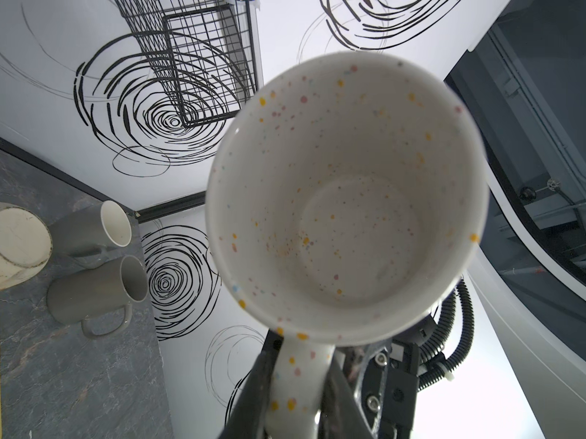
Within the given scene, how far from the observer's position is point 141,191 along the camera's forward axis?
68.8 cm

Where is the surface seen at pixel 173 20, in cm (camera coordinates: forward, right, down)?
(34.9, -16.6, -25.9)

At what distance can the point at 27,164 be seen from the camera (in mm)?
426

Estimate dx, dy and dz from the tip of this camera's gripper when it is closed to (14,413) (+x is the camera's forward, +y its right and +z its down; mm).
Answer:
(206, -339, 169)

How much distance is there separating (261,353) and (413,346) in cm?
11.9

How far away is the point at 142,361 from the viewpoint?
56.0 centimetres

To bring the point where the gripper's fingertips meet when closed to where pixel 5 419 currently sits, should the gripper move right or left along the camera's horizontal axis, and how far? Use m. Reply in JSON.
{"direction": "left", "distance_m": 0.339}

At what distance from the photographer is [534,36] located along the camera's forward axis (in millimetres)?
1783

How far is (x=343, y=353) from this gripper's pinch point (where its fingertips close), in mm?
35

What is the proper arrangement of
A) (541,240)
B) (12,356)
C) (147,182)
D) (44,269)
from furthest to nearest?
(541,240)
(147,182)
(44,269)
(12,356)

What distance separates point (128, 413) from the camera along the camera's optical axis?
0.472 meters

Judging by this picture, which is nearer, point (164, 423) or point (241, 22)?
point (241, 22)

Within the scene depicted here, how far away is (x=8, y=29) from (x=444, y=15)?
2.235 ft

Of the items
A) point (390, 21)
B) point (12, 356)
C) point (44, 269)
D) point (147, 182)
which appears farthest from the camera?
point (147, 182)

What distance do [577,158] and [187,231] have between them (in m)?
2.385

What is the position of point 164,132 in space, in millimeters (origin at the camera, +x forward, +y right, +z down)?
(537, -276, -174)

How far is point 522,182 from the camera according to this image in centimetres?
197.7

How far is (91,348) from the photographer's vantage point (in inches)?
17.18

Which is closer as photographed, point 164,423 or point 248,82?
point 248,82

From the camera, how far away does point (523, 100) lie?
1792 mm

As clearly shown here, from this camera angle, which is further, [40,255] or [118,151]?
[118,151]

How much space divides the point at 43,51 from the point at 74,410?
0.484 m

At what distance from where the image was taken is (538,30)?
1.790 meters

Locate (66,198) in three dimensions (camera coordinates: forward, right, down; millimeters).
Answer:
(487, -442, -39)

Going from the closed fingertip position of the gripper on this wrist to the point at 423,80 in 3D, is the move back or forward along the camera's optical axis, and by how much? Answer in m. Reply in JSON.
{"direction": "back", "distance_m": 0.025}

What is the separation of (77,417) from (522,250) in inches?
108.40

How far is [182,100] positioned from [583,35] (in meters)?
2.822
